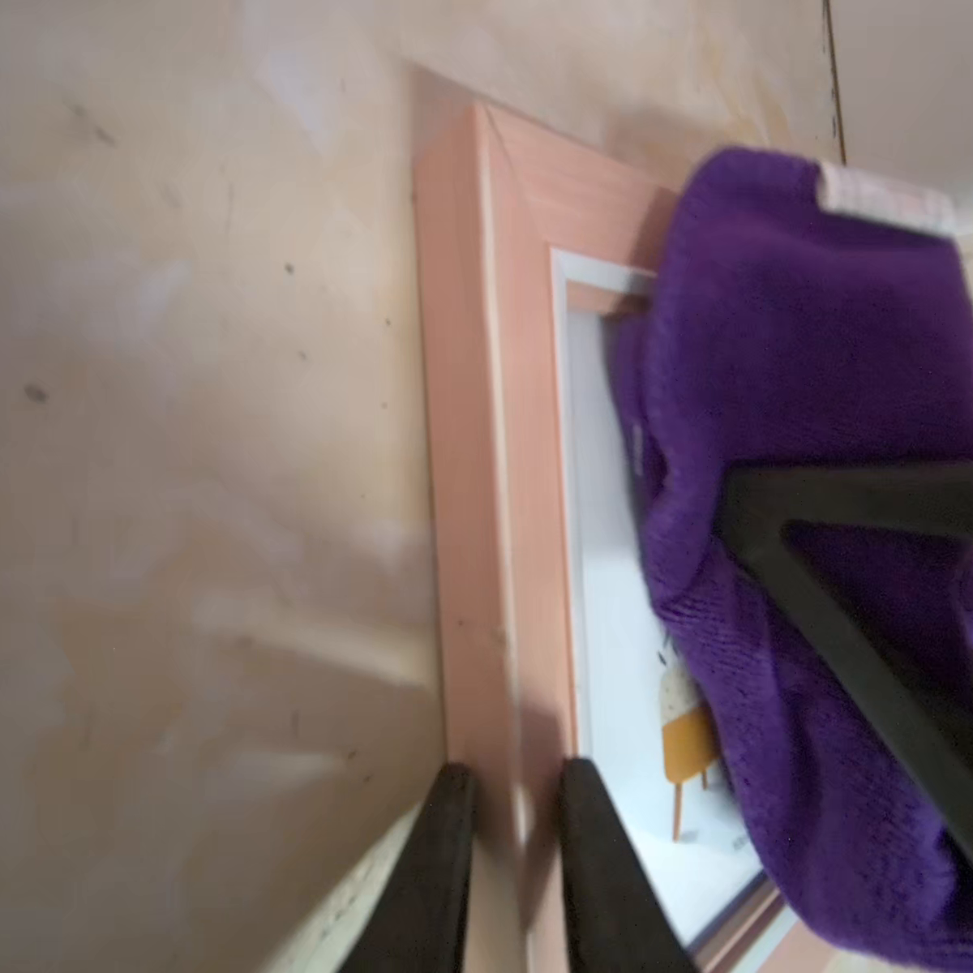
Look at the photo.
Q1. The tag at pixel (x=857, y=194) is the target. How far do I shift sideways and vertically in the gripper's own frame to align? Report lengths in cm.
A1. right 6.6; up 8.7

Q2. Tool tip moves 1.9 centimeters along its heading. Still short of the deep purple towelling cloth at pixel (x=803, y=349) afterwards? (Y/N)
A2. Y

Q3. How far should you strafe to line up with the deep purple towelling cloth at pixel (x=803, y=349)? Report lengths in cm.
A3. right 5.6

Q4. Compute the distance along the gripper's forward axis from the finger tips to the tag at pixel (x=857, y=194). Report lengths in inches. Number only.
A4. 2.1

